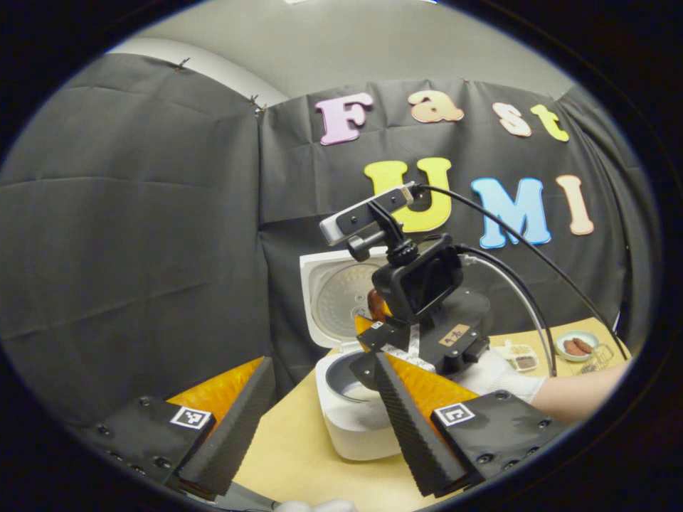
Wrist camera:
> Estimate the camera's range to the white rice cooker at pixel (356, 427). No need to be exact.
Approx. 0.27 m.
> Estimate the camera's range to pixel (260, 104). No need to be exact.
Approx. 1.06 m.
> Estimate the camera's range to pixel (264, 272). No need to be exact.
Approx. 1.00 m.
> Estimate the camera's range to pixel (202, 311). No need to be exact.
Approx. 0.67 m.
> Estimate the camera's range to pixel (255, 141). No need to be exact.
Approx. 1.00 m.
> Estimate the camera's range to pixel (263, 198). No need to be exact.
Approx. 1.02 m.
